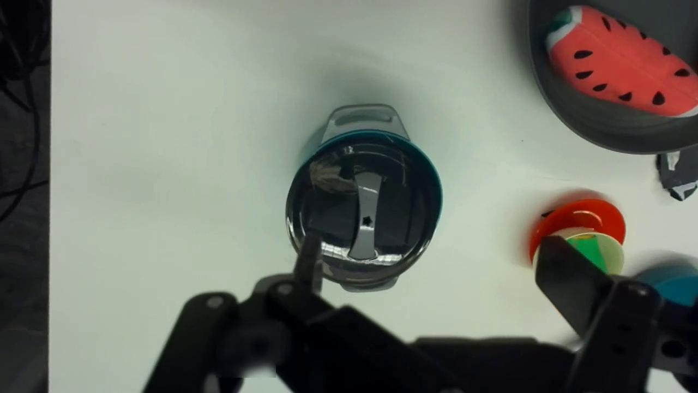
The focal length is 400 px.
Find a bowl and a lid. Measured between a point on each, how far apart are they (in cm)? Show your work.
Bowl: at (611, 213), depth ≈ 40.3 cm
Lid: at (332, 207), depth ≈ 29.3 cm
Difference across the image ≈ 27.5 cm
Depth difference = 40.3 − 29.3 = 11.0 cm
Total distance = √(difference across the image² + depth difference²) = √(27.5² + 11.0²) = 29.6 cm
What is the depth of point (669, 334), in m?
0.112
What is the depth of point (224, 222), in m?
0.389
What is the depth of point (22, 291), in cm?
142.9
